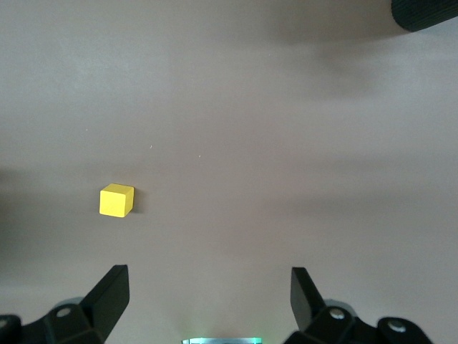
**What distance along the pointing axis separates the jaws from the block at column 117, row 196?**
366 mm.

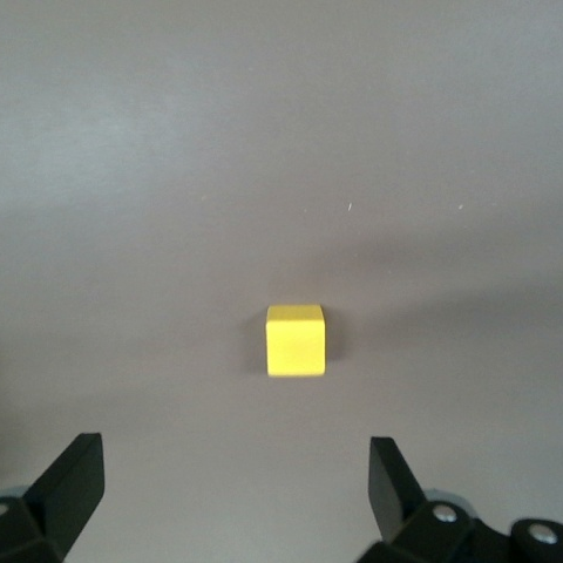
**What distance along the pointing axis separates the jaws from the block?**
219 mm.

